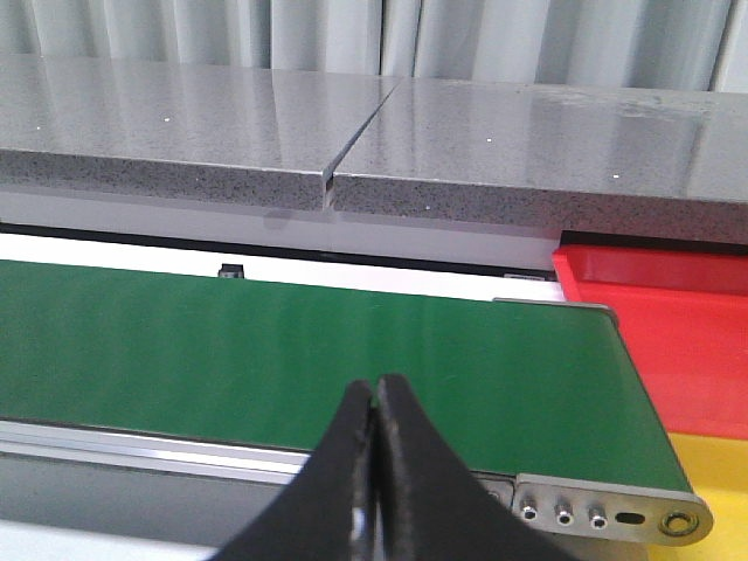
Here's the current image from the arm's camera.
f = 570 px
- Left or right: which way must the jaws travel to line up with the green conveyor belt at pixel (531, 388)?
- Right.
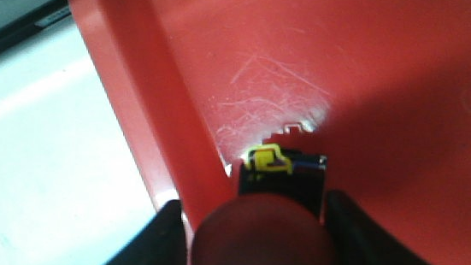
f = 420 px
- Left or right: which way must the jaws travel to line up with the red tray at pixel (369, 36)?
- Right.
